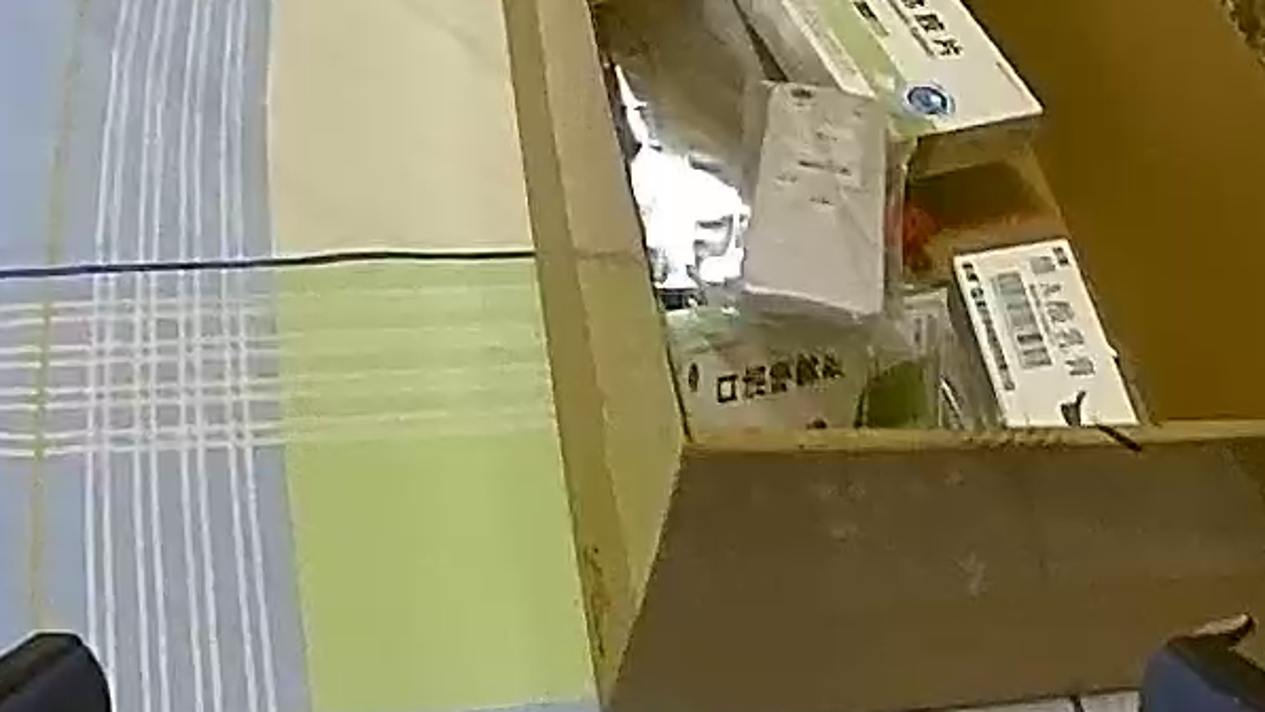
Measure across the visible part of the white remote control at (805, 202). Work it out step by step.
Real size ≈ 4.4 cm
Edge pixels: (748, 197), (896, 211)
Size in the image = √((896 - 748)² + (211 - 197)²) = 149 px
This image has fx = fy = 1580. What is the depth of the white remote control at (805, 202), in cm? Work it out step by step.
Depth = focal length × real size / size in the image = 1580 × 4.4 / 149 = 46.7 cm
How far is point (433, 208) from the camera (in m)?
0.552
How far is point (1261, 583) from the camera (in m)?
0.415
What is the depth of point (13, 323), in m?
0.485
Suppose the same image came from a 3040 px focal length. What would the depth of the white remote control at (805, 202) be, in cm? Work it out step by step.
Depth = focal length × real size / size in the image = 3040 × 4.4 / 149 = 89.8 cm
